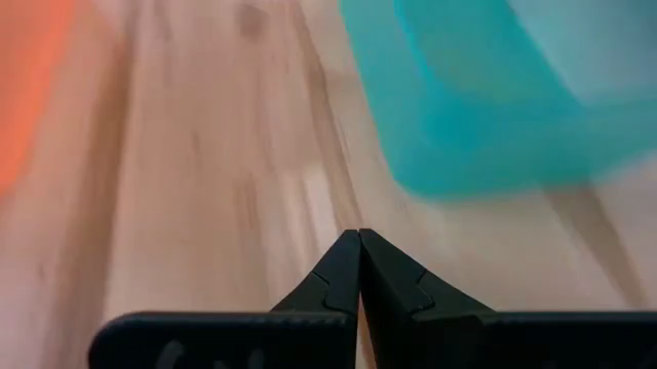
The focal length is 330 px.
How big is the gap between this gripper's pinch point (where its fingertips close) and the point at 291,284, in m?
0.033

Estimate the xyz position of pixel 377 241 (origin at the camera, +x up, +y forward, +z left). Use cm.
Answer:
(-1.5, 9.4, -1.3)

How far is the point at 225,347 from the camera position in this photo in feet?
0.116

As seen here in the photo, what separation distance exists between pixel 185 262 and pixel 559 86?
0.205 meters

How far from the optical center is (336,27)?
19.6 cm

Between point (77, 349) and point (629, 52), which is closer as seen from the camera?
point (77, 349)

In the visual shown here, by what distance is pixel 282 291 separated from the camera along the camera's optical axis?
12.2 centimetres

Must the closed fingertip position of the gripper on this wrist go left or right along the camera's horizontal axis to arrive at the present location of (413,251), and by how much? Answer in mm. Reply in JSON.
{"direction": "right", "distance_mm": 23}

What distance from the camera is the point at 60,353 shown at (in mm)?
110

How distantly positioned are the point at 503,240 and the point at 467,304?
88 mm

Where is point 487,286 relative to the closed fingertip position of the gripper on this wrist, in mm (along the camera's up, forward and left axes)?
(-19, 16, -49)

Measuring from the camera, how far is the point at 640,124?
0.549 feet

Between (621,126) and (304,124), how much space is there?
0.160 metres

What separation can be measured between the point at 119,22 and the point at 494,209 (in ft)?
0.743

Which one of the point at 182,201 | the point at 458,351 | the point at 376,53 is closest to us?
the point at 458,351

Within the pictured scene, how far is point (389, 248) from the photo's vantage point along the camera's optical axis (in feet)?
0.289

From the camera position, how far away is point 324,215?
138mm

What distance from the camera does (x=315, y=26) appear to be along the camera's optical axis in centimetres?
19.6

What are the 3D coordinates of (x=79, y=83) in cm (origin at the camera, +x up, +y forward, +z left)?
(5.3, 16.8, 12.9)

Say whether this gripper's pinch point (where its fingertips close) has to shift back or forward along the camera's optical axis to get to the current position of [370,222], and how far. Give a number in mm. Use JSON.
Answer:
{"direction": "forward", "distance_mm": 27}

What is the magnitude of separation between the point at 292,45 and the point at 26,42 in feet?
0.474

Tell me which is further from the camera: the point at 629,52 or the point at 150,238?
the point at 629,52

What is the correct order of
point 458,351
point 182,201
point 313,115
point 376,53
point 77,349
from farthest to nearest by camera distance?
point 376,53
point 313,115
point 182,201
point 77,349
point 458,351

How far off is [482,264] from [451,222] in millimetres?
20

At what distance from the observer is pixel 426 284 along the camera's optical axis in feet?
0.223

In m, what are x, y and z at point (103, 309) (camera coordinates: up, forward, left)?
(-0.043, 0.118, 0.081)

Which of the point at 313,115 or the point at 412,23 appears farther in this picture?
the point at 412,23
